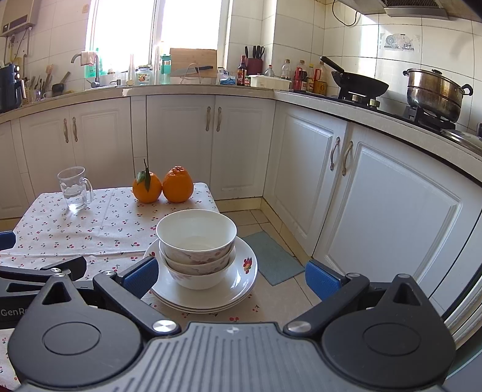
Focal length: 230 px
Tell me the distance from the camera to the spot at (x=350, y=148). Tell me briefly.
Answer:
Approximately 0.81 meters.
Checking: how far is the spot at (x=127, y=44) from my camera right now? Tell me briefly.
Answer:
Estimated at 1.31 meters.
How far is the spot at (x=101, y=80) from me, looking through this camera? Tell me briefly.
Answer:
Maybe 1.27 meters.
